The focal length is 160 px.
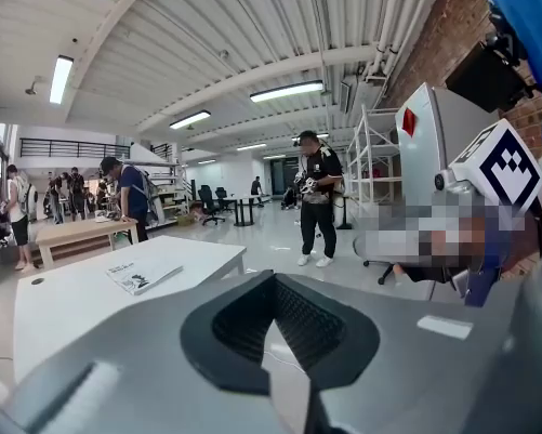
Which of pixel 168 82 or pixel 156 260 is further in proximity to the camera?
pixel 168 82

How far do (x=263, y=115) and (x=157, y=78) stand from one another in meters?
2.605

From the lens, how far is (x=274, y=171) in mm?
5312

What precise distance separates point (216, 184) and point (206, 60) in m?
4.205

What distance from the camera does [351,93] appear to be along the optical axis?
91.08 inches

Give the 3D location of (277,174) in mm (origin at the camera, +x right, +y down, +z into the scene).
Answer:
(216, -1403, 5299)

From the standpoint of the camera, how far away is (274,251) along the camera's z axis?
8.304 feet

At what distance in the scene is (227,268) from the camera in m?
0.607

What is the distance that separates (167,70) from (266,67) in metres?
1.538

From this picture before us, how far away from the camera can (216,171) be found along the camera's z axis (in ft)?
17.735

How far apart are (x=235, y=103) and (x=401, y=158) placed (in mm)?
3374

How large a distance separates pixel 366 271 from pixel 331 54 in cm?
281.6

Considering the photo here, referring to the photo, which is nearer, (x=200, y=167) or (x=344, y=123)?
(x=344, y=123)

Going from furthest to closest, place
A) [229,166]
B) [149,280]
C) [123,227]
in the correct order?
[229,166], [123,227], [149,280]

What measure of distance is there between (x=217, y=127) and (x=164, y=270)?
4907mm

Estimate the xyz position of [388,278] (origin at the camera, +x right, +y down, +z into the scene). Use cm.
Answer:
(122.9, 68.3, 148.1)

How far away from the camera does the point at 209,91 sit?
2257mm

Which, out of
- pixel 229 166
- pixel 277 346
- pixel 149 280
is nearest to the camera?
pixel 149 280

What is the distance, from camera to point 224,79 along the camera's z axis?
82.84 inches

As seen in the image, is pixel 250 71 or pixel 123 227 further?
pixel 250 71

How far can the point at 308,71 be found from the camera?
2.002m

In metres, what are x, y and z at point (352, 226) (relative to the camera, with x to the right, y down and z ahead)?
(1.696, 0.233, 3.239)

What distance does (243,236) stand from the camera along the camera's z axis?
3.330 meters
